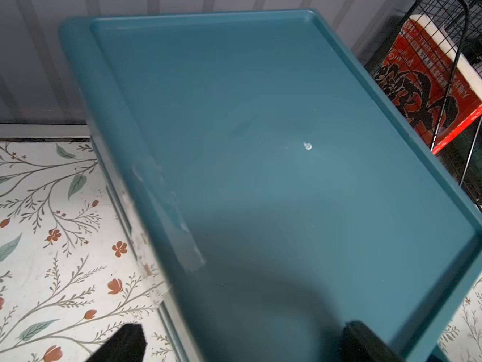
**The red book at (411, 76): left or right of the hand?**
right

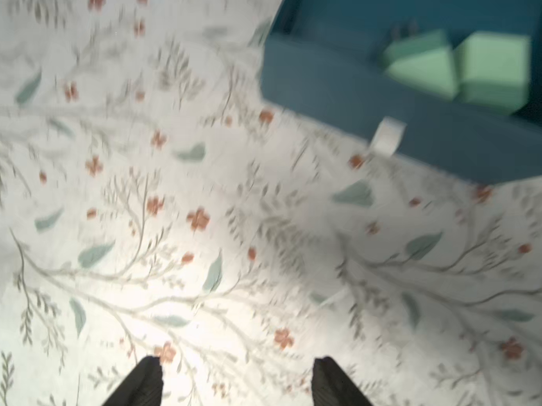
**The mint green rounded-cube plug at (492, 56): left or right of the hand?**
right

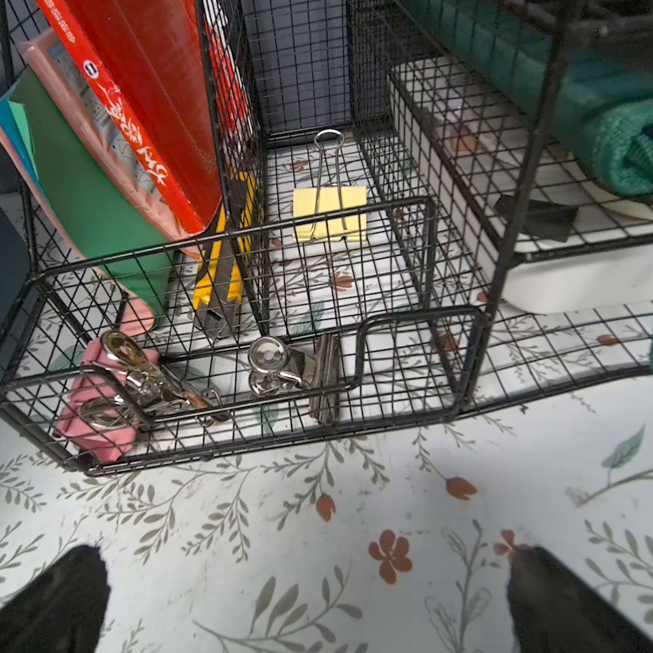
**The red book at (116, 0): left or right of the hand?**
left

